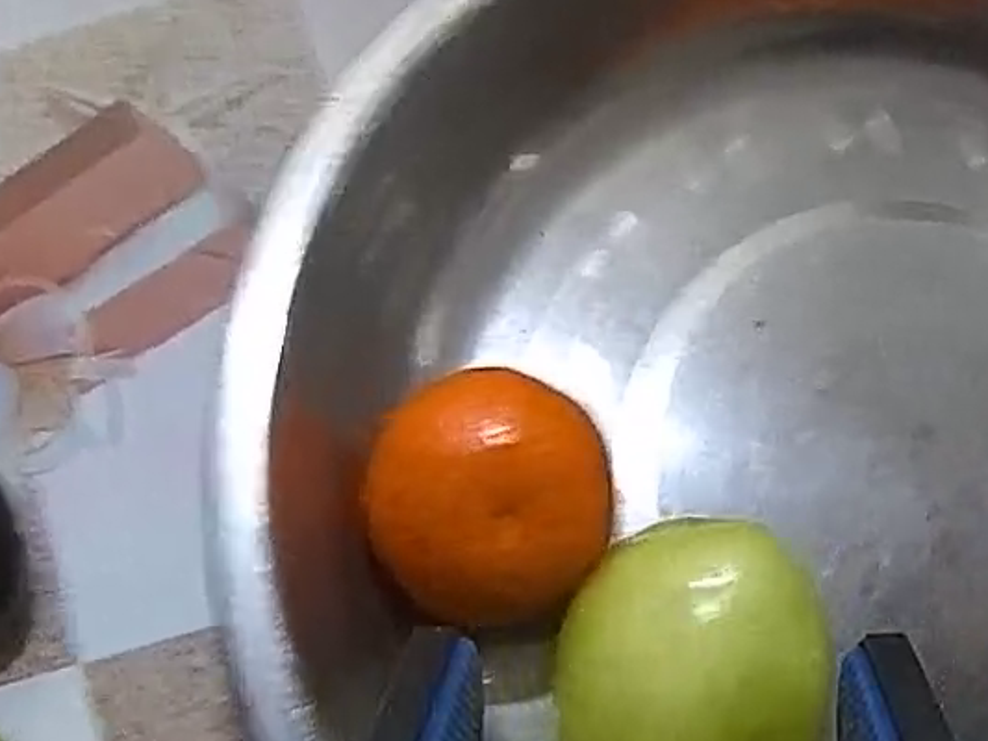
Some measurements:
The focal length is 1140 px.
Query: If you flipped this picture across its horizontal axis, on which side of the green fruit @ (688, 704) would the orange @ (488, 491) be: right or left?
a. left b. right
Result: a
Query: Suppose a caption reads 'the green fruit @ (688, 704) appears on the right side of the orange @ (488, 491)'. Is the caption correct?
a. no b. yes
Result: b
